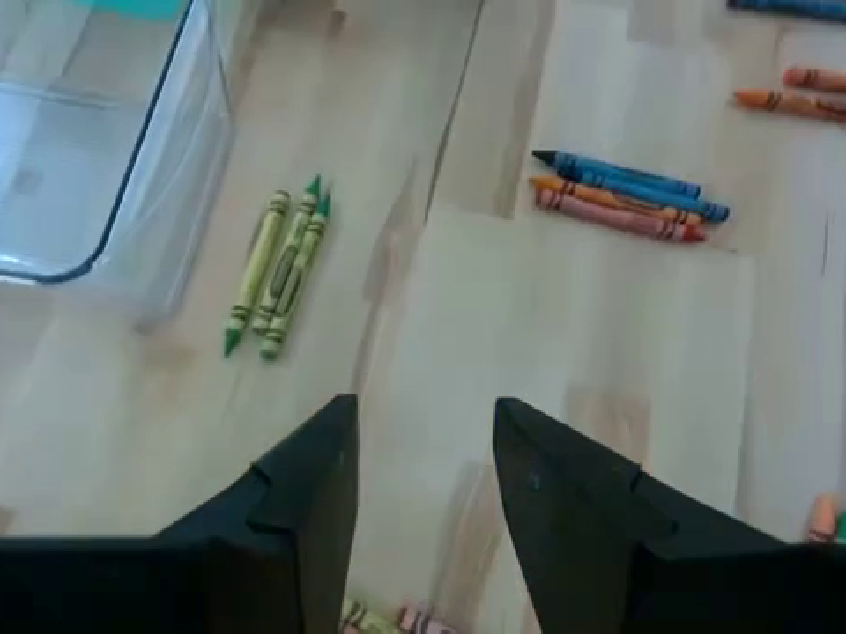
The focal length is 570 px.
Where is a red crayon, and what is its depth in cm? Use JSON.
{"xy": [624, 221], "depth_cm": 30.1}
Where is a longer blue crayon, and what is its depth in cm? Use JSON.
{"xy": [566, 161], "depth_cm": 31.0}
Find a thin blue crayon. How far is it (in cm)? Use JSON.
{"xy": [714, 212], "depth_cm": 30.1}
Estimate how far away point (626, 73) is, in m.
0.332
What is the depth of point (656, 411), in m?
0.279
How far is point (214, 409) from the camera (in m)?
0.280
